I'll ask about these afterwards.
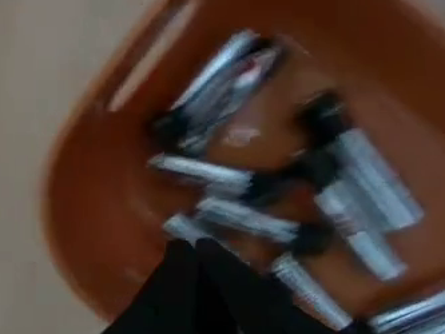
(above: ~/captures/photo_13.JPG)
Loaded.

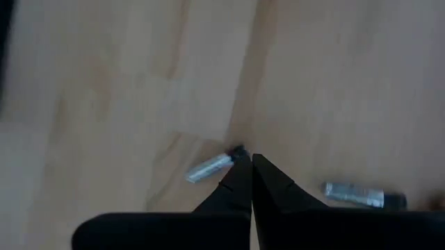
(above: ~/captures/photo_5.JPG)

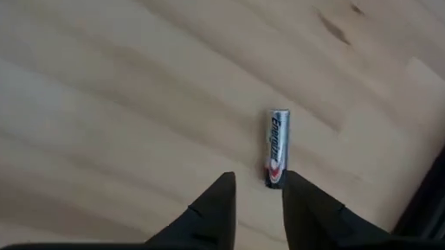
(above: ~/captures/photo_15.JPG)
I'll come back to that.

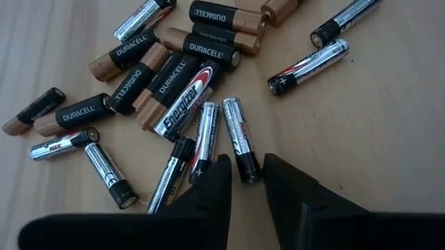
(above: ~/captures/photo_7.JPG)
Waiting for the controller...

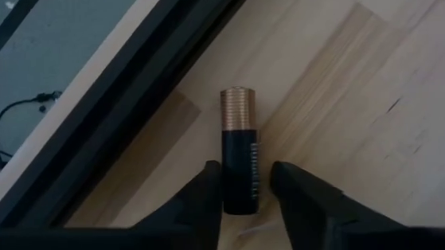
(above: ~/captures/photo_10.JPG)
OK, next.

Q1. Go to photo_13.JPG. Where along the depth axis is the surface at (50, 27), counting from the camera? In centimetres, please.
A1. 14.1

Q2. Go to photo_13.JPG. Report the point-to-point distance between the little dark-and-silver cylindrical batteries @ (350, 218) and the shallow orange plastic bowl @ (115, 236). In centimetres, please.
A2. 7.4

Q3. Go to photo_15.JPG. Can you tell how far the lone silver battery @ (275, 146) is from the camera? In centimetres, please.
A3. 17.9

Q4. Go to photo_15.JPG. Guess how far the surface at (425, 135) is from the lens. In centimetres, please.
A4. 21.0

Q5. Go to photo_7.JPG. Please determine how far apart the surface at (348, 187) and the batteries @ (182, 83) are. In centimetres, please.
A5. 9.7

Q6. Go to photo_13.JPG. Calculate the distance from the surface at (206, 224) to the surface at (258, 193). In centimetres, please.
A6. 1.9

